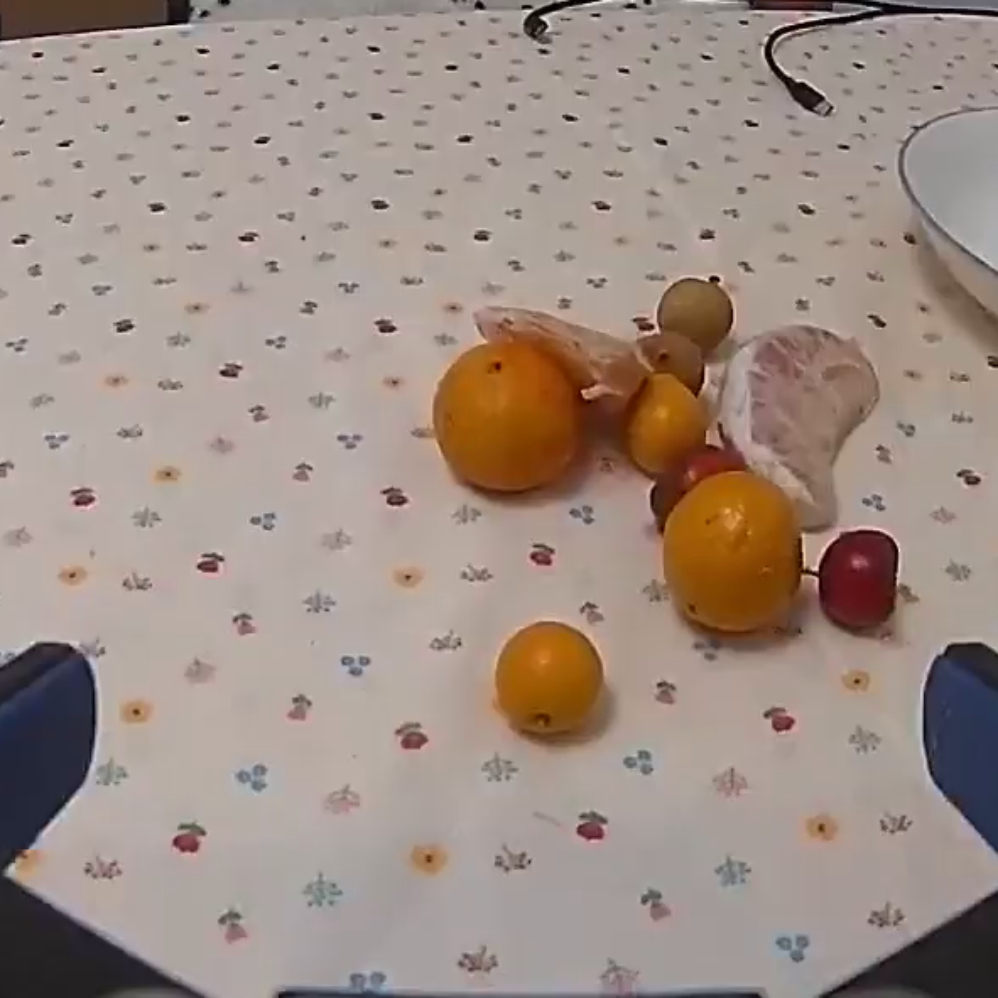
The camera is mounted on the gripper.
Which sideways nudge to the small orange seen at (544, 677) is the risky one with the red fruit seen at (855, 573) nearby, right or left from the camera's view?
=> right
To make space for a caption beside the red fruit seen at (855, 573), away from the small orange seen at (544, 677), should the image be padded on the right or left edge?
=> right
